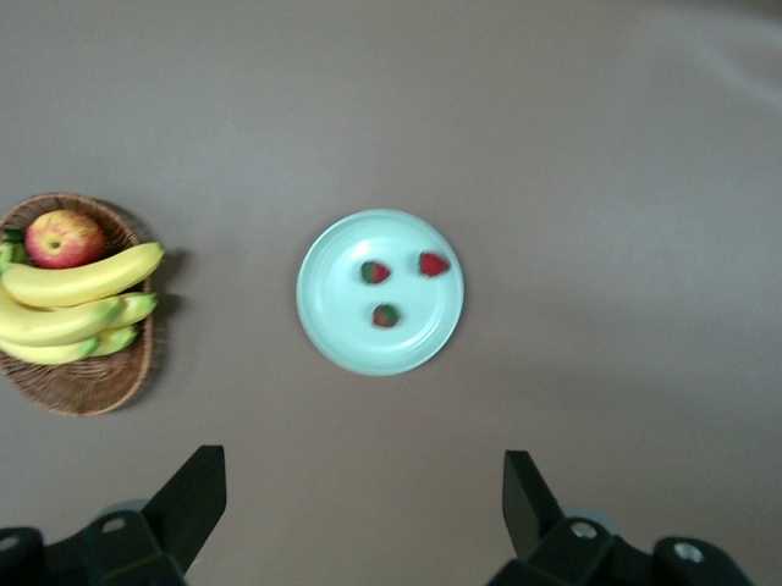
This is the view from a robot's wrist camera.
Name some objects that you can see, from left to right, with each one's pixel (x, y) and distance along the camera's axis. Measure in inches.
- yellow banana: [21, 325], 20.1 in
- yellow banana: [31, 286], 20.5 in
- red apple: [56, 238], 20.8 in
- yellow banana: [80, 349], 21.2 in
- brown wicker basket: [100, 385], 24.2 in
- yellow banana: [115, 340], 22.1 in
- yellow banana: [138, 305], 21.6 in
- turquoise plate: [335, 307], 23.5 in
- red strawberry: [373, 272], 22.0 in
- red strawberry: [384, 315], 22.8 in
- red strawberry: [430, 264], 22.0 in

